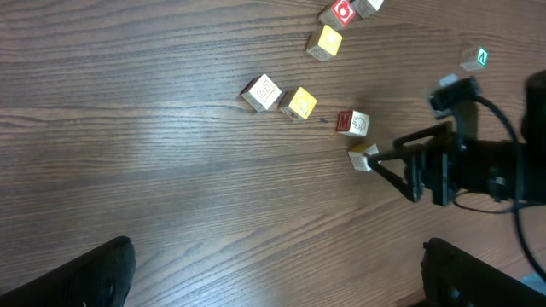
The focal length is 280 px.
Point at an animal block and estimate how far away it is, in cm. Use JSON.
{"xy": [325, 42], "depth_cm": 34.7}
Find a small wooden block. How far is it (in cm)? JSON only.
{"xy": [353, 122], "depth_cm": 37.2}
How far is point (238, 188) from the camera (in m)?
0.343
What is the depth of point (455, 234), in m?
0.535
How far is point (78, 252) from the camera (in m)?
0.275
